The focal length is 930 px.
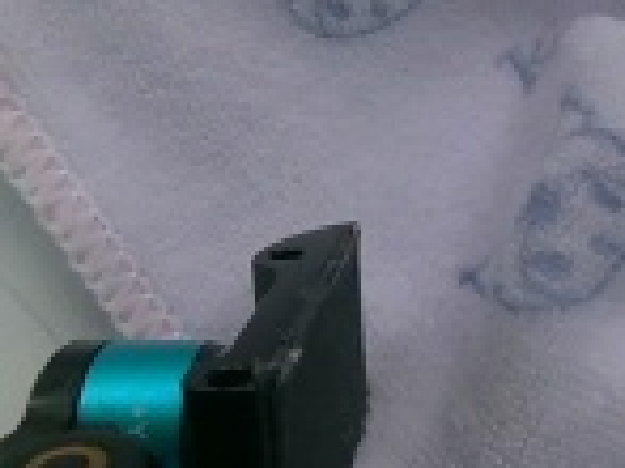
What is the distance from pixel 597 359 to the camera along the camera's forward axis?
87 millimetres

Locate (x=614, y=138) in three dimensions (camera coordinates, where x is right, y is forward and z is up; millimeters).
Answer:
(31, 93, 10)

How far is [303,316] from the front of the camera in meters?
0.079

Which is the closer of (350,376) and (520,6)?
(350,376)

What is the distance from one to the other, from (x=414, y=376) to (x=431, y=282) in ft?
0.034

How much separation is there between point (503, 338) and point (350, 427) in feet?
0.059

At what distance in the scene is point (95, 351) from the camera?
0.084 metres

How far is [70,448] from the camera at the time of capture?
7.3 cm

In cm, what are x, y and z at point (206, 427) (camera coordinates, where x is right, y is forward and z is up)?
(-0.8, 7.2, -1.5)

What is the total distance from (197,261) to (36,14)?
0.030 m

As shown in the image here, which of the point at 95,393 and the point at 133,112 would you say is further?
the point at 133,112

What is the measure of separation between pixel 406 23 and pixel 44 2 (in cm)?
3.8

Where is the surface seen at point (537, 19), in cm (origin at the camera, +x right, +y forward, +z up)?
(2.8, 11.2, 2.7)

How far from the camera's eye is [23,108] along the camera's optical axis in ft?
0.323

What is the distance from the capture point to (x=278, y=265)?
0.089m

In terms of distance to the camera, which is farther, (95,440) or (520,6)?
(520,6)

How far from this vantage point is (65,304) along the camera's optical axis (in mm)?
101

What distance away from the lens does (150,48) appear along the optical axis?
10.3cm

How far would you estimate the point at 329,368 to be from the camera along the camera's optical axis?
8.2 cm

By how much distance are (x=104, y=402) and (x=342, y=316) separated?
22 millimetres
